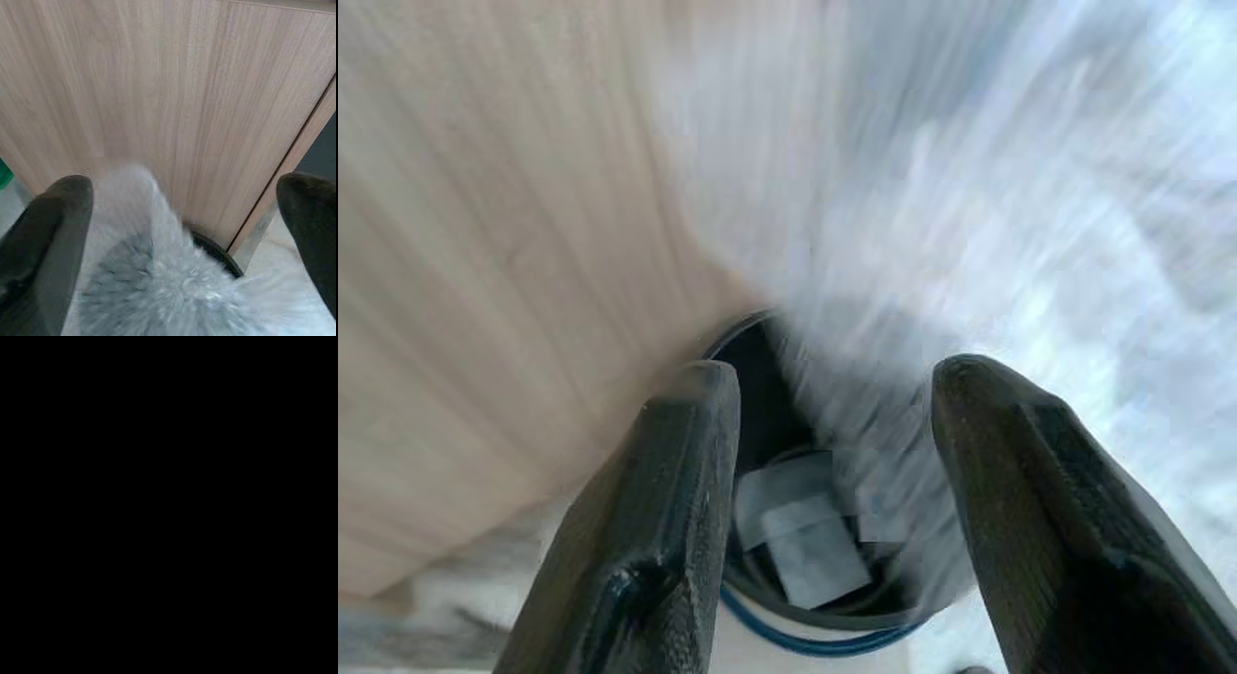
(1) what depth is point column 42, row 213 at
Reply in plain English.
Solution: The camera is 6.6 cm from point column 42, row 213.
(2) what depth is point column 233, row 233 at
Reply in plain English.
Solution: The camera is 57.6 cm from point column 233, row 233.
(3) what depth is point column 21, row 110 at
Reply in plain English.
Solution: The camera is 43.0 cm from point column 21, row 110.
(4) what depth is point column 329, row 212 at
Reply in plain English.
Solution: The camera is 7.5 cm from point column 329, row 212.
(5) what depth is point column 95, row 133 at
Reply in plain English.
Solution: The camera is 42.5 cm from point column 95, row 133.
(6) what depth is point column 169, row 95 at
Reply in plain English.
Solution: The camera is 31.5 cm from point column 169, row 95.
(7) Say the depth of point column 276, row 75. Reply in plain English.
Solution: Point column 276, row 75 sits about 25.9 cm away.
